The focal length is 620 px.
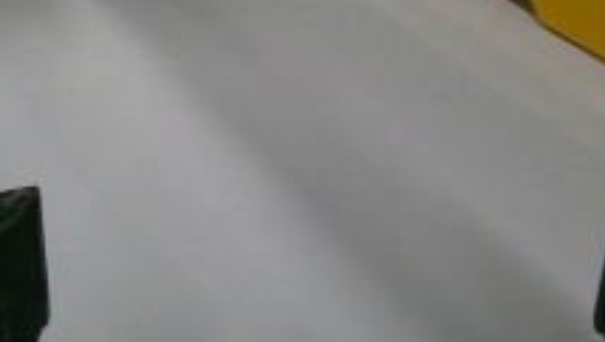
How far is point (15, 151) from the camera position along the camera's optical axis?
191 millimetres

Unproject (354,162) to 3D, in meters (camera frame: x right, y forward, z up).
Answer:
(0.016, 0.191, 0.003)

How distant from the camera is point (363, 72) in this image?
0.709ft

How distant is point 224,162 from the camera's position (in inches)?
7.48

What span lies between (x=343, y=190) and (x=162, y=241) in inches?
2.17

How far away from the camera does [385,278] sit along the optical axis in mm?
167

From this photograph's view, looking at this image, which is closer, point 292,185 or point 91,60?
point 292,185

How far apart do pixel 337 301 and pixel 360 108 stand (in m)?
0.070

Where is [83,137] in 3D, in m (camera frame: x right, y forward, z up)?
(-0.072, 0.195, 0.011)

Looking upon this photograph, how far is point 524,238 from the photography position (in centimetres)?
17.6

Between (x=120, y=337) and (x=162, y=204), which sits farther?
(x=162, y=204)

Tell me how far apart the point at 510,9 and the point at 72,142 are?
16.8 centimetres

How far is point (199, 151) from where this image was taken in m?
0.192

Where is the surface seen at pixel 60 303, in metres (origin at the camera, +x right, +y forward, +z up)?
(-0.065, 0.159, -0.035)

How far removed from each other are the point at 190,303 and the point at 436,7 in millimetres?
149

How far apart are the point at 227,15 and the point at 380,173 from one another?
0.092 m

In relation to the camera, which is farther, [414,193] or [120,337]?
[414,193]

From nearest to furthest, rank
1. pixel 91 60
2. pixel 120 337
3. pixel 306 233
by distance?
pixel 120 337 → pixel 306 233 → pixel 91 60

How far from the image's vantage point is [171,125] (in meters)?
0.199

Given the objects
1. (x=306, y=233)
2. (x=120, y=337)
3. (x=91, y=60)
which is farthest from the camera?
(x=91, y=60)

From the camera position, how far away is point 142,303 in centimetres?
16.0

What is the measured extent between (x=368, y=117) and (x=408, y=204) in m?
0.036

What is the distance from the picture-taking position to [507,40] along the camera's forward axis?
0.748ft
